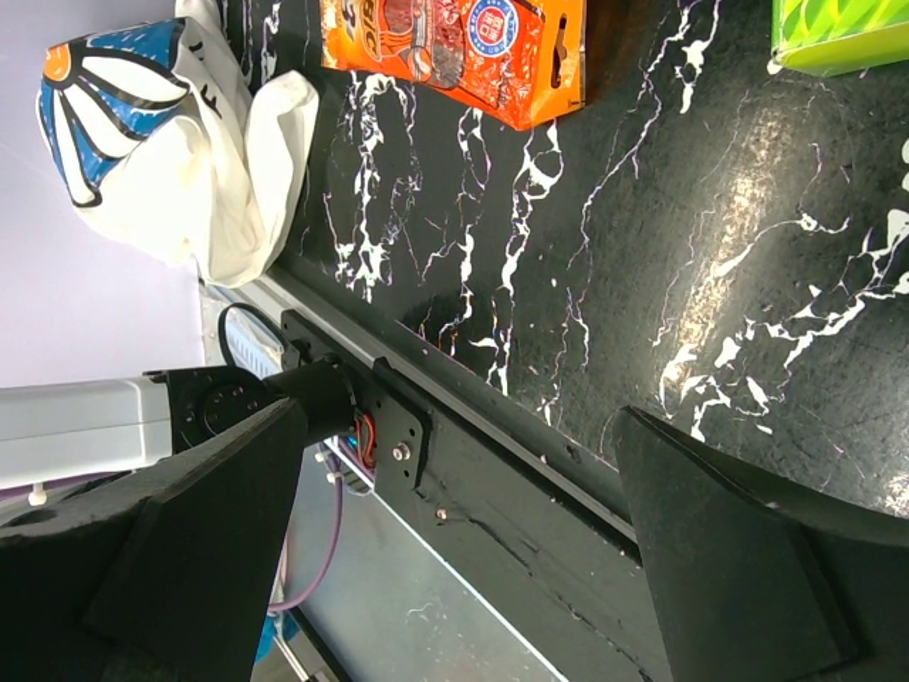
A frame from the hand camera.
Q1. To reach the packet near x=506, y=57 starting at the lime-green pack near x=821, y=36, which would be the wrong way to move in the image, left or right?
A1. right

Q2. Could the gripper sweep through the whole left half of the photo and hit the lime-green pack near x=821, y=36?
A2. no

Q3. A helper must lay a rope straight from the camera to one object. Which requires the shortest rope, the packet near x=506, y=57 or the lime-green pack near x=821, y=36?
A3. the lime-green pack

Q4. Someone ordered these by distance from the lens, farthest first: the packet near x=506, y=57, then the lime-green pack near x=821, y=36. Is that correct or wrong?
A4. correct

